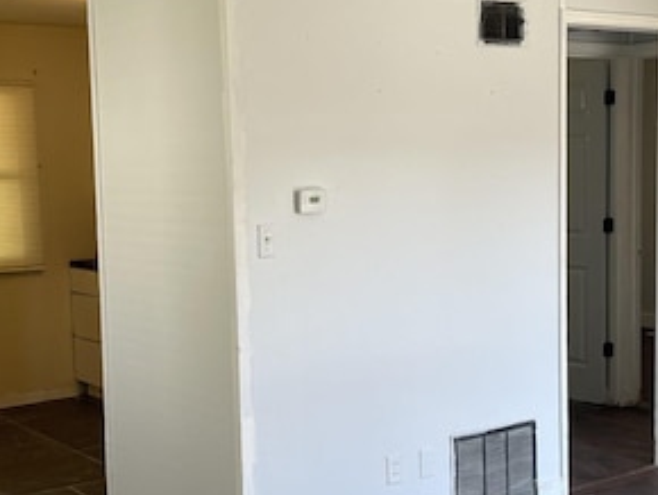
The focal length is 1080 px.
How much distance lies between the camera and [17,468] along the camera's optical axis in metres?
5.22

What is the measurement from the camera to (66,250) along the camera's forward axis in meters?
6.82

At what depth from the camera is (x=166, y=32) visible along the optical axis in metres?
3.86

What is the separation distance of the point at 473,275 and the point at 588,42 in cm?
169

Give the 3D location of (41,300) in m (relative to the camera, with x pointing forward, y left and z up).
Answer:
(6.69, 1.81, -0.34)

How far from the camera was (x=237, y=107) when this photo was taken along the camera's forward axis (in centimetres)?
359

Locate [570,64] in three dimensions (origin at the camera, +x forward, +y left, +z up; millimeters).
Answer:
(6319, -1384, 1046)

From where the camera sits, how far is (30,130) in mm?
6564

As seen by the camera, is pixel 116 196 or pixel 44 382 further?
pixel 44 382

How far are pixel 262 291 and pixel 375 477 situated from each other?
34.8 inches

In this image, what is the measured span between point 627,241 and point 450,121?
8.29 feet

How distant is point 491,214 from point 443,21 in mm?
782

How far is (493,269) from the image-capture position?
14.3 ft

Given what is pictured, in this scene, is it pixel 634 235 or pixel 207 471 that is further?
pixel 634 235

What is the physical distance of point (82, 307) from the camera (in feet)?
21.8

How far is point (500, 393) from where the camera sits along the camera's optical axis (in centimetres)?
442

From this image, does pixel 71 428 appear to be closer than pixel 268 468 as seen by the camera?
No

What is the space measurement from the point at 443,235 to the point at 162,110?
1172mm

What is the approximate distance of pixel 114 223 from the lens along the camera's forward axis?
4.25 m

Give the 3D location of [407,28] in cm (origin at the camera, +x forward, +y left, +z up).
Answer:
(401, -28, 80)

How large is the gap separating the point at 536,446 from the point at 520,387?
0.28 m
